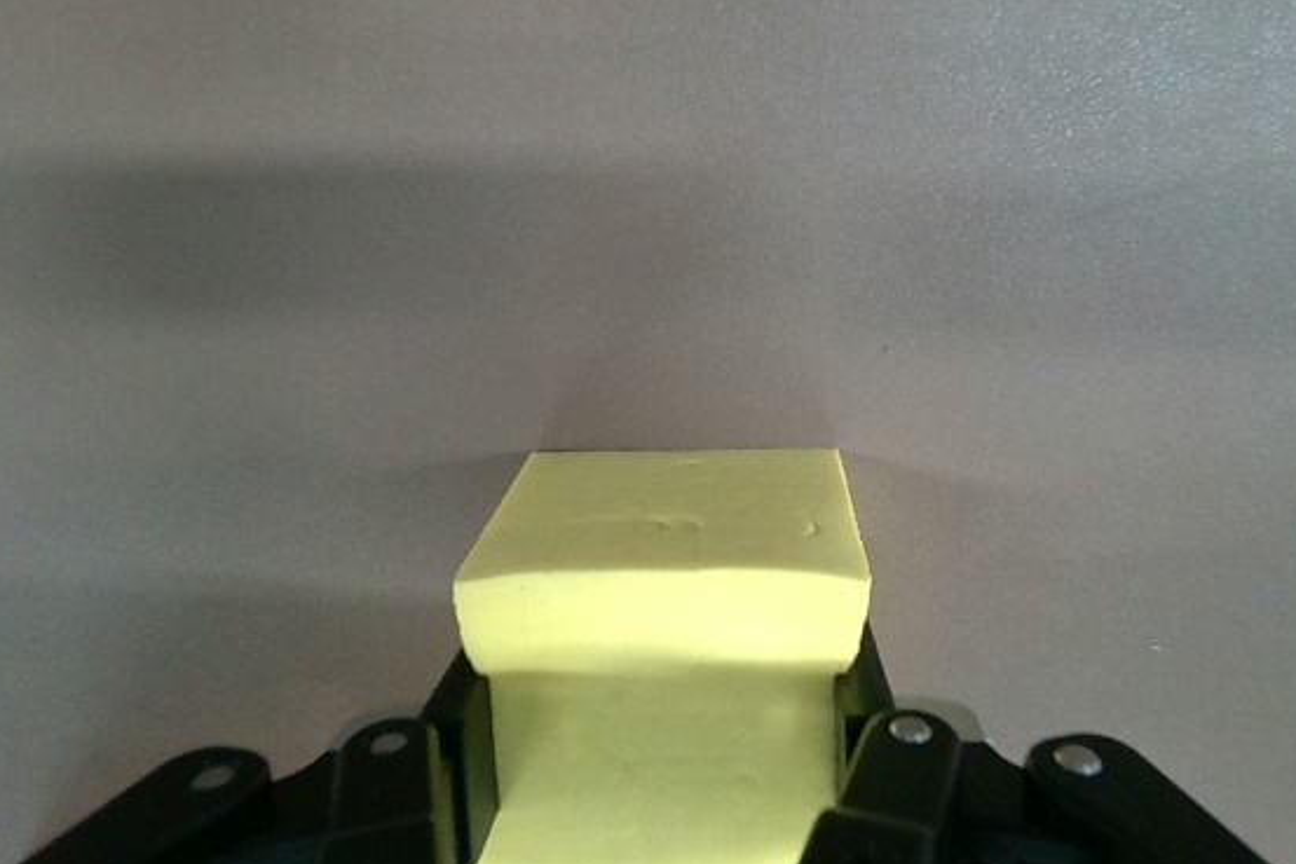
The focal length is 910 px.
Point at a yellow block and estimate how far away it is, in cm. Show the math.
Pixel: (662, 607)
Endpoints: (474, 663), (849, 663)
Apparent size = 849 - 474 = 375 px
Physical size ≈ 5.4 cm
Depth = focal length · physical size / apparent size = 910 · 5.4 / 375 = 13.1 cm
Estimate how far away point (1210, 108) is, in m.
0.170
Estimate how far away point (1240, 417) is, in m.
0.181
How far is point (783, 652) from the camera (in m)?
0.131
